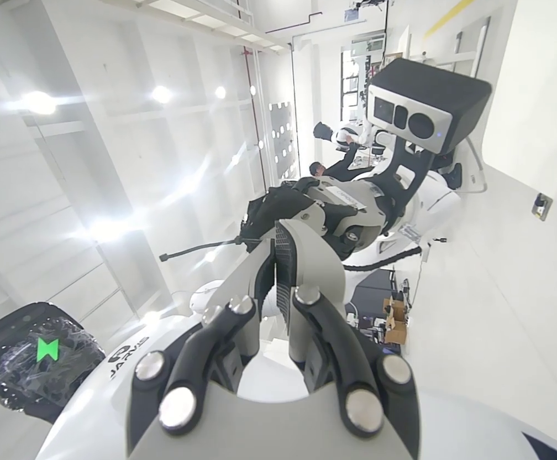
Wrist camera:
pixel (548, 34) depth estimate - 360 millimeters.
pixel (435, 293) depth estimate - 2903 millimeters.
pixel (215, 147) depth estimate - 6004 millimeters.
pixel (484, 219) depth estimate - 1923 millimeters.
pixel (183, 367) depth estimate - 64 millimeters.
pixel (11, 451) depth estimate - 3251 millimeters.
